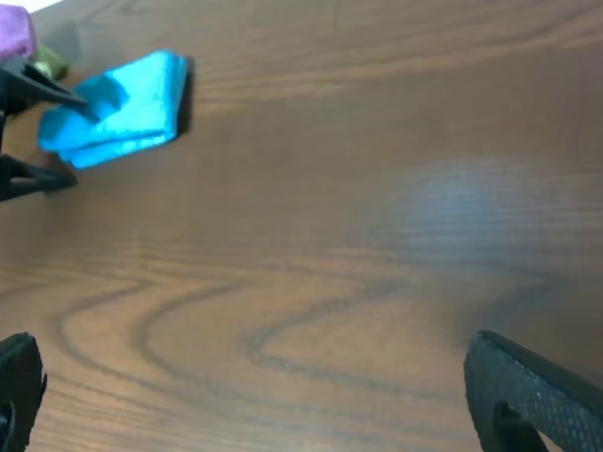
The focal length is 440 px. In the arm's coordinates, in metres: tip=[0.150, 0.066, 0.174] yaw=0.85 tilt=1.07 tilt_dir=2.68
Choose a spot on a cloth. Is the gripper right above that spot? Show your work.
Cloth: at (132, 94)
Going straight down, the gripper lands at: (394, 443)
Error right in the picture ≈ -0.200 m
Error up in the picture ≈ 0.320 m
Picture right, in the arm's axes = (cos(yaw), sin(yaw)) = (cos(0.85), sin(0.85)) = (0.660, 0.751)
Picture up, in the arm's axes = (-sin(yaw), cos(yaw)) = (-0.751, 0.660)
Move = error right * picture right + error up * picture up = -0.200 * (0.660, 0.751) + 0.320 * (-0.751, 0.660) = (-0.372, 0.061) m
Goal = tip + move = (0.150, 0.066) + (-0.372, 0.061) = (-0.222, 0.127) m
Length of the move = sqrt((-0.372)^2 + 0.061^2) = 0.377 m
Lined up (within 0.02 m)? 0.377 >= 0.02, so no
